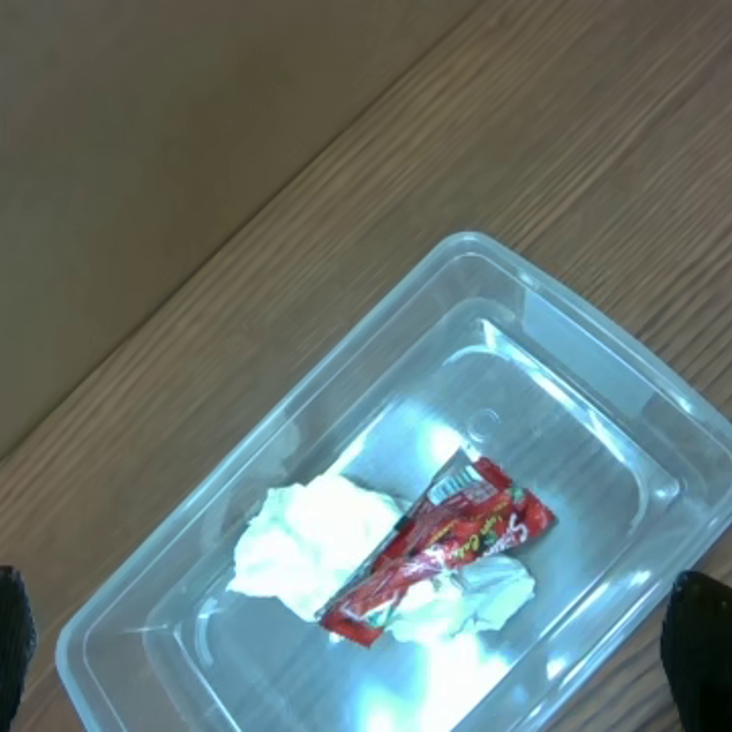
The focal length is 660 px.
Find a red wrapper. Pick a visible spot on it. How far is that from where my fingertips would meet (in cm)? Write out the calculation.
Where the fingertips would meet: at (343, 605), depth ≈ 9.5 cm
Red wrapper: at (474, 517), depth ≈ 36.2 cm
Ahead = object depth - fingertip depth = 36.2 - 9.5 = 26.7 cm
Right of the fingertips ≈ 7.2 cm
Down from the fingertips ≈ 5.0 cm
Straight-line distance = sqrt(ahead^2 + right^2 + down^2) = sqrt(26.7^2 + 7.2^2 + 5.0^2) = 28.1 cm
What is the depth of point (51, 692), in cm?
44.5
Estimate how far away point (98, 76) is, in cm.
34.5
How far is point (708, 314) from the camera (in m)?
0.402
